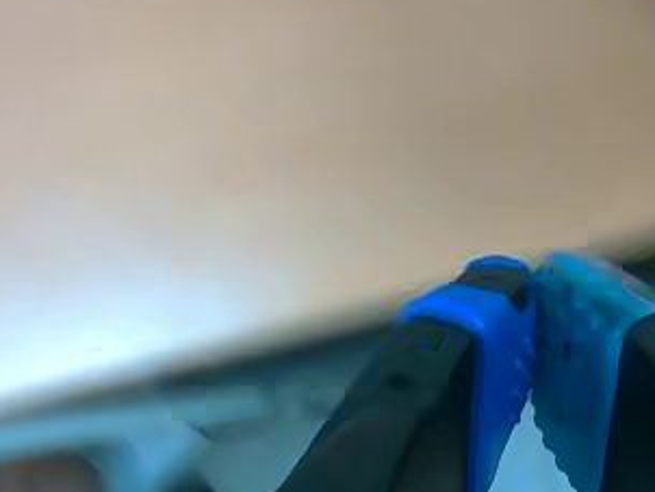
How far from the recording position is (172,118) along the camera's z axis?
1.083 feet

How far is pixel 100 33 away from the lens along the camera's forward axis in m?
0.345

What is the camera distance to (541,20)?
28.6 centimetres

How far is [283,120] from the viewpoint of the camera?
1.034 ft

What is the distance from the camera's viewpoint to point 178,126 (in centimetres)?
32.9

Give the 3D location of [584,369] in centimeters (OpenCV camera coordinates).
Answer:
(3.3, 1.6, 10.6)

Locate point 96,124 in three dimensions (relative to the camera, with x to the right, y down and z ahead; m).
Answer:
(-0.086, -0.046, 0.341)

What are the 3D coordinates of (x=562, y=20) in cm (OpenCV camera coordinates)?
(8.0, -7.7, 28.3)

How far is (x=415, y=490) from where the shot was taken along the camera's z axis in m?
0.081

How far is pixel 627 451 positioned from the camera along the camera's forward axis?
0.315 ft

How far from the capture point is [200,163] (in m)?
0.324

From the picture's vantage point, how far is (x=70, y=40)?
350mm
